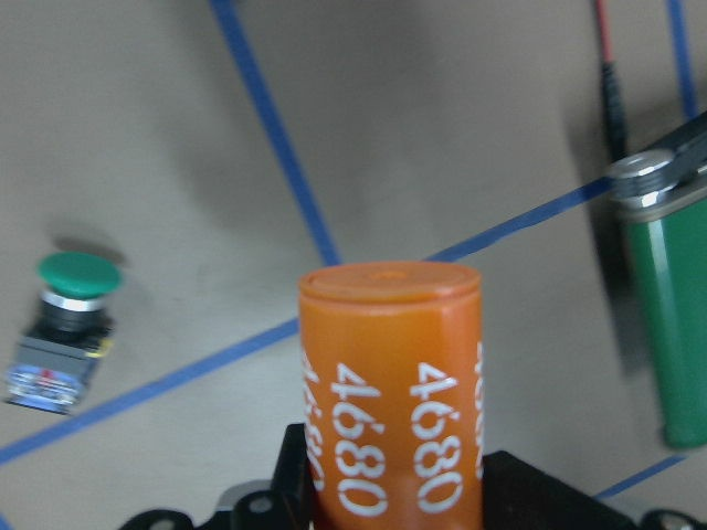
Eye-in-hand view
Looking through the camera, point [505, 150] is about 31 centimetres away.
In this image, the depth of point [382, 142] is roughly 29 centimetres.
Point [220, 234] lies at roughly 29 centimetres from the camera.
The 3D distance between point [599, 66] and point [382, 142] comes to 14 centimetres.
Seen from the camera, point [250, 96] lies at a depth of 27 centimetres.
